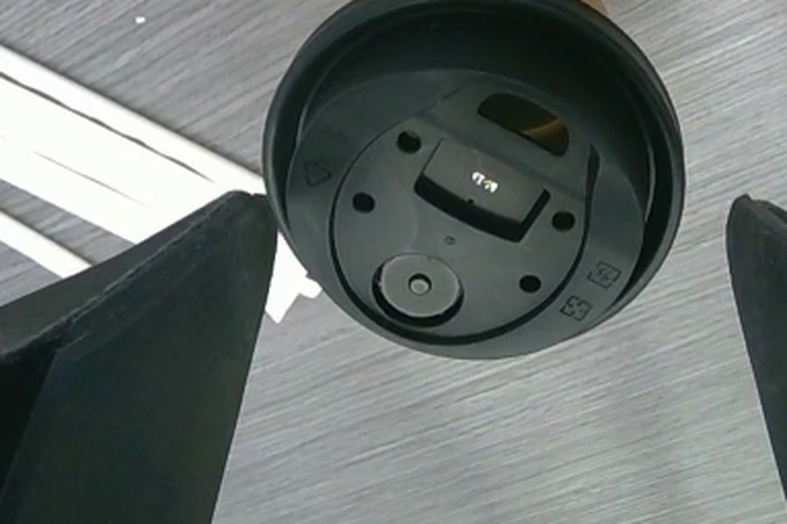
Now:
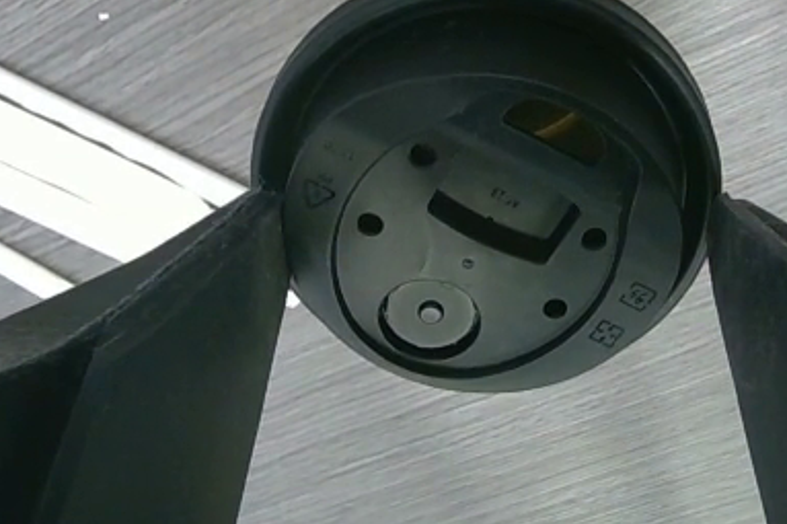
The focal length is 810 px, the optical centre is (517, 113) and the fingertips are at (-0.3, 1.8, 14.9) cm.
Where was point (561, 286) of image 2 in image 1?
[535, 264]
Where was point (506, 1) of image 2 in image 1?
[485, 6]
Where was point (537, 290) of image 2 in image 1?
[513, 267]
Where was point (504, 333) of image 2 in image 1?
[485, 305]
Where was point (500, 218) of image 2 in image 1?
[479, 201]
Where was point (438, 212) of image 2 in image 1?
[424, 194]
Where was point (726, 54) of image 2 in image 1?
[723, 54]
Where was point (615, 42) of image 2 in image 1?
[584, 43]
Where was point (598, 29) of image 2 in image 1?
[568, 32]
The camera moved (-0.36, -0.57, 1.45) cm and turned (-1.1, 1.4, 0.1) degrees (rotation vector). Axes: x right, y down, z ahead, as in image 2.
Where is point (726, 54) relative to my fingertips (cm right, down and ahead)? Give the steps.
Same point in image 1: (723, 54)
Lens distortion: small
Without the rotation = (723, 54) rotated by (1.1, -1.4, -0.1) degrees = (702, 38)
Shift in x = 702 - 726 = -24 px
Pixels from centre = 702 - 517 = 185 px
Depth = (focal length * move right - pixels from centre * move ahead) / shift = (810 * (-0.36) - 185 * 1.45) / (-24) = (-291.6 - 268.25) / (-24) = -559.85 / (-24) = 23.3 cm
Right of the camera = (x - centre x) * depth / focal length = (726 - 517) * 23.3 / 810 = 6.0 cm
Down from the camera = (y - centre y) * depth / focal length = (54 - 113) * 23.3 / 810 = -1.7 cm
From the fingertips = (right, down, depth) - fingertips = (6.0, -1.7, 23.3) - (-0.3, 1.8, 14.9) = (6.3, -3.5, 8.4) cm
Between the fingers? no
